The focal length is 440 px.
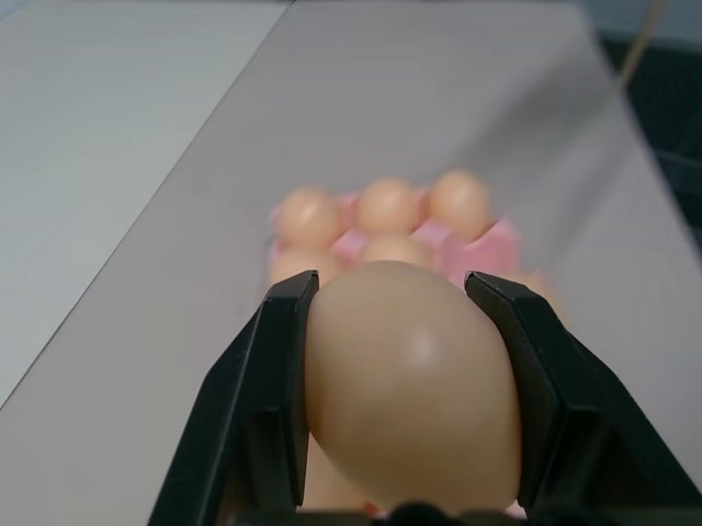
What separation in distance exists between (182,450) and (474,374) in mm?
46

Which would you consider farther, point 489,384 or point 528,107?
point 528,107

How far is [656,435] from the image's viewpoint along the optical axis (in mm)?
61

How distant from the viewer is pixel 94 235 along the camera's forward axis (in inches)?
12.15

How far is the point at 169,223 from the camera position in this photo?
0.314m

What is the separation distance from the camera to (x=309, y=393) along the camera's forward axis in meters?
0.077

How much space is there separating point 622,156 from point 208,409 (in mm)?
391

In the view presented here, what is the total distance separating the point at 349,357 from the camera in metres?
0.074

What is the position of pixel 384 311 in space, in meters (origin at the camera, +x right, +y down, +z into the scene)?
(0.006, 0.008, 0.078)

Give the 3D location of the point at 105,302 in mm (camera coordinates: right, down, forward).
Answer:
(-153, 24, 268)

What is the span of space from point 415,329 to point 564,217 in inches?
10.67

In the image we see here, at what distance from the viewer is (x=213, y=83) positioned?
1.470ft

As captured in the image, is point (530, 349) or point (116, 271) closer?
point (530, 349)

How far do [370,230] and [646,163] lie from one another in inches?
9.84

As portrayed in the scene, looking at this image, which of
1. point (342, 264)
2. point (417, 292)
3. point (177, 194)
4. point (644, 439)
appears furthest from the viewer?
point (177, 194)

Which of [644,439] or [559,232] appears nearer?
[644,439]

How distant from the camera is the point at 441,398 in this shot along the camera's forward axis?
0.227 feet

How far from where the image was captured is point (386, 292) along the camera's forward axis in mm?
81

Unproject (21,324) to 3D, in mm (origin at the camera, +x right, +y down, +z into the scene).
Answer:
(-200, 37, 260)

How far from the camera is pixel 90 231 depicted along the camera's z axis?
0.311 meters

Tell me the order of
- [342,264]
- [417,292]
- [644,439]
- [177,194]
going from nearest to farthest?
[644,439] < [417,292] < [342,264] < [177,194]

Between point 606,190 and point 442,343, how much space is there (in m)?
0.313
